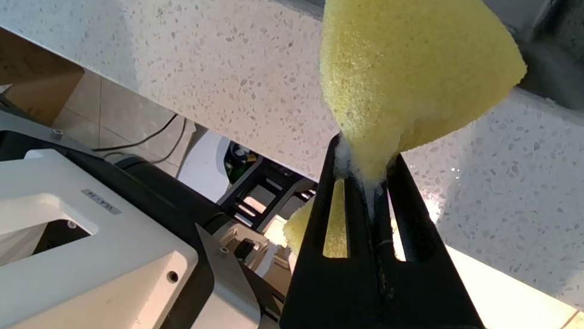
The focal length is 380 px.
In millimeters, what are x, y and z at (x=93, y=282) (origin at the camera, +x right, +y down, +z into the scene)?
(-137, 83, 280)

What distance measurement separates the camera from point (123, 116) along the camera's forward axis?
1494mm

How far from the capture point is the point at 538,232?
0.673 feet

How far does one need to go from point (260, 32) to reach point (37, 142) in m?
0.300

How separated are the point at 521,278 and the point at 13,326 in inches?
11.56

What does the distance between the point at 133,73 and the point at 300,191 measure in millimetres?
733

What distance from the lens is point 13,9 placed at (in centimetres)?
31.3

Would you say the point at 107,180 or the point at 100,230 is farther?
the point at 107,180

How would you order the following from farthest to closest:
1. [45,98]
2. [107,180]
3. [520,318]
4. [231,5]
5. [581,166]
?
1. [45,98]
2. [520,318]
3. [107,180]
4. [231,5]
5. [581,166]

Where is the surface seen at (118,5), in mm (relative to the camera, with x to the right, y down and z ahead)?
(-118, -109, 270)

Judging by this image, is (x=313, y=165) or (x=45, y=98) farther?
(x=45, y=98)

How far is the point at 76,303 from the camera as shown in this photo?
0.266m

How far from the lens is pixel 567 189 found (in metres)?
0.191

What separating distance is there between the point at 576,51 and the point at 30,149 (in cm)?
49.3

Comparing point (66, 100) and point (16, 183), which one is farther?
point (66, 100)

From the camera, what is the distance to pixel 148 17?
0.865 ft

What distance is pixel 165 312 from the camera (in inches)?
14.59

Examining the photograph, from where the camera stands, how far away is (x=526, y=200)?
20.2 centimetres

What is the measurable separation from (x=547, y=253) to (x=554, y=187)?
0.138ft

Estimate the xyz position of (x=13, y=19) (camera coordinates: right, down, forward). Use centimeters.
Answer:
(-21.6, -11.4, 31.6)

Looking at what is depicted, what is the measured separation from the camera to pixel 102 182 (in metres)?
0.407

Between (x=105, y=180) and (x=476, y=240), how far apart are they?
35.3cm

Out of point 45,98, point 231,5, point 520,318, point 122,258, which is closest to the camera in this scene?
point 231,5
